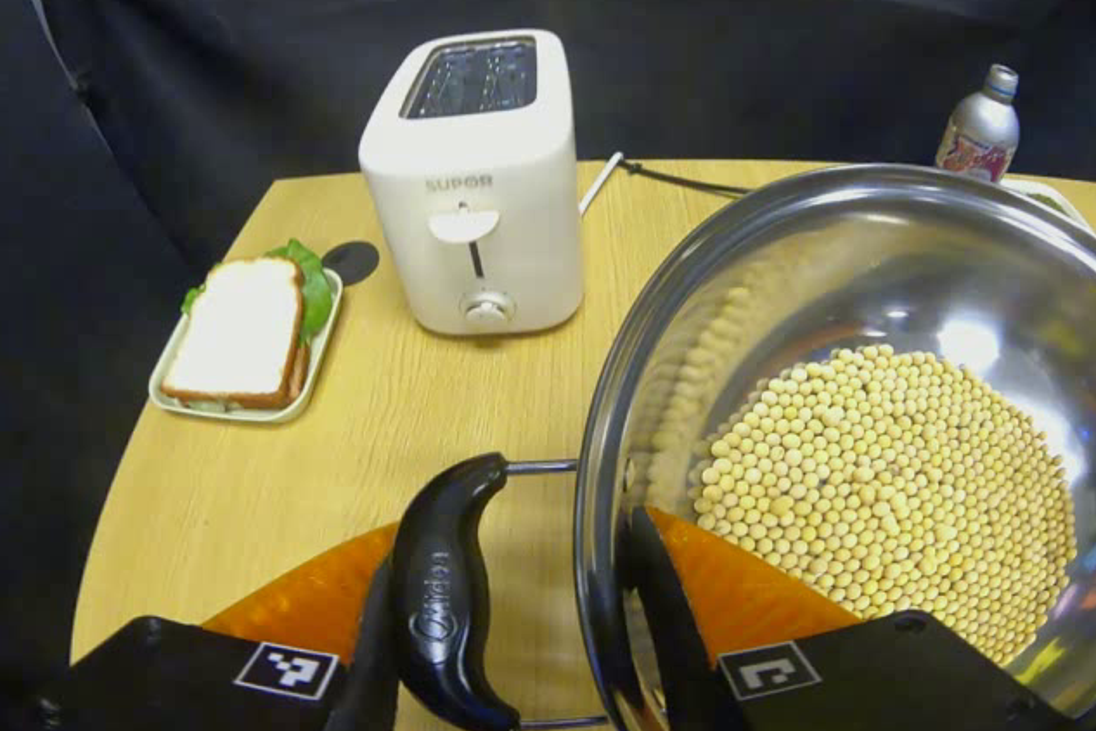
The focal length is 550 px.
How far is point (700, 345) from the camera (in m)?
0.170
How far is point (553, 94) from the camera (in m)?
0.306
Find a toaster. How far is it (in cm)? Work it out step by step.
Location: (468, 160)
Edges: (369, 189), (573, 177)
Span in pixels = sqrt((573 - 369)^2 + (189 - 177)^2) = 204 px
Physical span ≈ 10.8 cm
Distance from the camera = focal length * physical span / span in pixels = 550 * 10.8 / 204 = 29.1 cm
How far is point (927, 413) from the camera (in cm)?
17.8
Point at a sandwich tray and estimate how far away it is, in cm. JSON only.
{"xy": [191, 411], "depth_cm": 30.5}
